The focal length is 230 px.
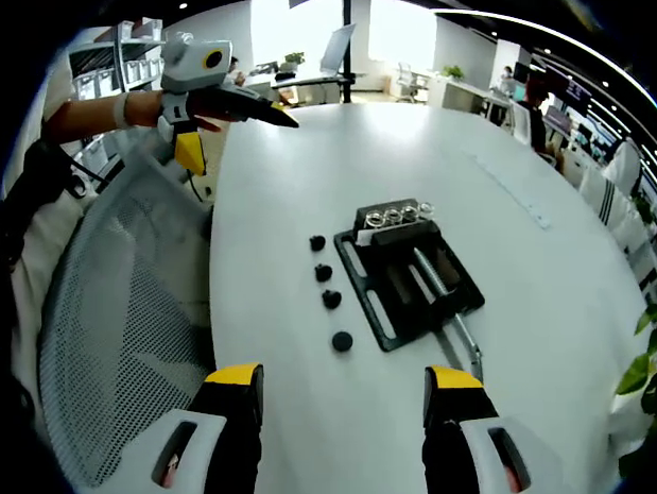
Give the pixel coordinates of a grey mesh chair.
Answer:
(126,310)

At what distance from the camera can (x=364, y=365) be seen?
0.580 ft

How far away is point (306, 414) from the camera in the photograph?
15.0 cm

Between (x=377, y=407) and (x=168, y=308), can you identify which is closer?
(x=377, y=407)

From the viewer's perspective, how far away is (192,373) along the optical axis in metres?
0.18

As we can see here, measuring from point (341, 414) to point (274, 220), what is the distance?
9.67 inches

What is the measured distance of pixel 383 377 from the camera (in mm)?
168

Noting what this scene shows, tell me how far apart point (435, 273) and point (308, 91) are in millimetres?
3184

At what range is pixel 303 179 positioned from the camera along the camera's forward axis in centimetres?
36.2

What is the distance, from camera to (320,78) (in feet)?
2.19

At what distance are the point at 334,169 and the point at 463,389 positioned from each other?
14.60 inches

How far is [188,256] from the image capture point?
26.7 cm

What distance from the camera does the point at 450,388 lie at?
0.07 m

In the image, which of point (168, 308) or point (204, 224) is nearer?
point (168, 308)

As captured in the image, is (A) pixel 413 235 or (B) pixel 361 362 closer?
(B) pixel 361 362

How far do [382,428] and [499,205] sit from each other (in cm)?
40.0

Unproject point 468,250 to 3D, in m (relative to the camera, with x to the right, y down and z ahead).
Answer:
(0.183, 0.002, 0.255)

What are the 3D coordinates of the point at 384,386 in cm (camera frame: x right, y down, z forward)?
(4.8, 11.9, 16.3)
